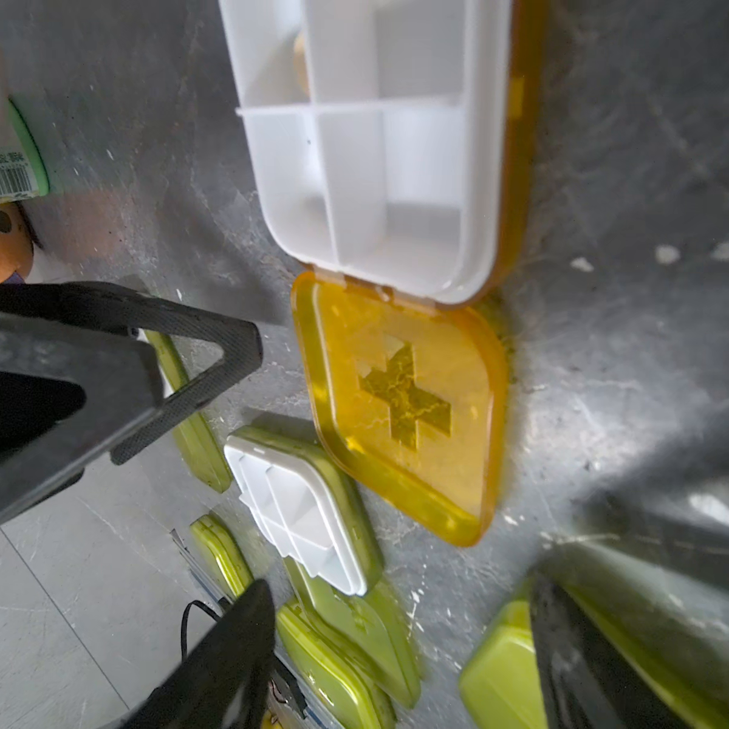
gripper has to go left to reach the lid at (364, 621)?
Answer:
Yes.
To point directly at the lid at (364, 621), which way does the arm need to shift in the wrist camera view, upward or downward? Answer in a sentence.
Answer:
To point straight at the lid at (364, 621), the robot's hand shifts in its camera picture down.
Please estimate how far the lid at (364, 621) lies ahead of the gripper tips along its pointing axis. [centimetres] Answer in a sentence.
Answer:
In the gripper's forward direction, the gap from the tips to the lid at (364, 621) measures 7.6 centimetres.
